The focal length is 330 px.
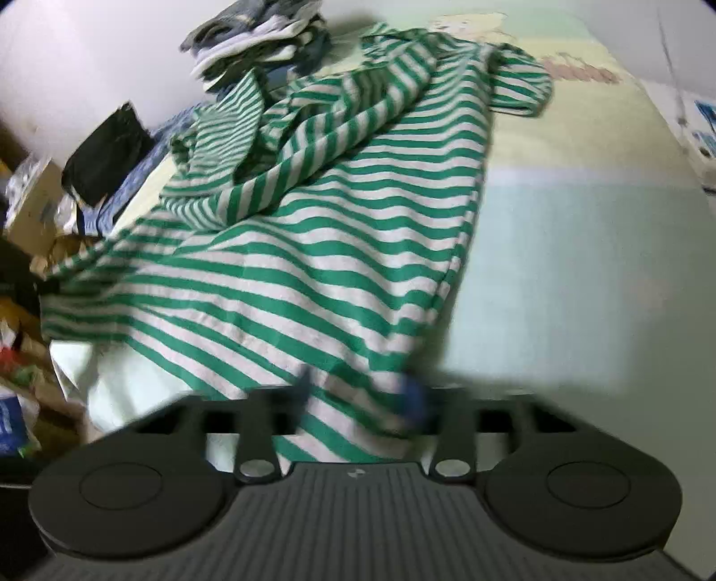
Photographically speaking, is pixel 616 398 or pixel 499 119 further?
pixel 499 119

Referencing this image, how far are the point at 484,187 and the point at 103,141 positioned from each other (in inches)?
33.92

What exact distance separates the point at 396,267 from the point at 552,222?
0.101 meters

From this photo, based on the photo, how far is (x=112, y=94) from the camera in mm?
770

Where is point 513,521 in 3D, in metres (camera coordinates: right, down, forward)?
(0.025, 0.037, 0.040)

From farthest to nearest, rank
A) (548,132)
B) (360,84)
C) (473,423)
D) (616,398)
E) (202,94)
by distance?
(202,94), (360,84), (548,132), (616,398), (473,423)

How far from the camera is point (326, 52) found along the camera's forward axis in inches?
18.86

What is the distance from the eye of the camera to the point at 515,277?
16.6cm

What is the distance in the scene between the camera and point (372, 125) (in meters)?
0.260

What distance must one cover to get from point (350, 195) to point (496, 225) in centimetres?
10.5

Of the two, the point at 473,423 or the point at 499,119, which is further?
the point at 499,119

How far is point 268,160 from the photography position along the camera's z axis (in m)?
0.287

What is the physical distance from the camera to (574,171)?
0.598ft

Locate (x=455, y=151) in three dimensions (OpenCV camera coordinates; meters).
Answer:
(0.071, -0.104, 0.219)

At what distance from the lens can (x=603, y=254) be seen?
0.493ft

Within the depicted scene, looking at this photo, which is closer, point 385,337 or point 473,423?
point 473,423

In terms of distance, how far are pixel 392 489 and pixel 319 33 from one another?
635 mm

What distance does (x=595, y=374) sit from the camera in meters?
0.126

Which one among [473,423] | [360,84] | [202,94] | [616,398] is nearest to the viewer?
[473,423]

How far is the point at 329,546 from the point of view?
0.038 metres

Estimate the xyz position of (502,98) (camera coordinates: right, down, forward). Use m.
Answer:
(0.129, -0.174, 0.237)

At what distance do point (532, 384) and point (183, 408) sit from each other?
0.143m

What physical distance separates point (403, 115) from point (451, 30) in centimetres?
28.1
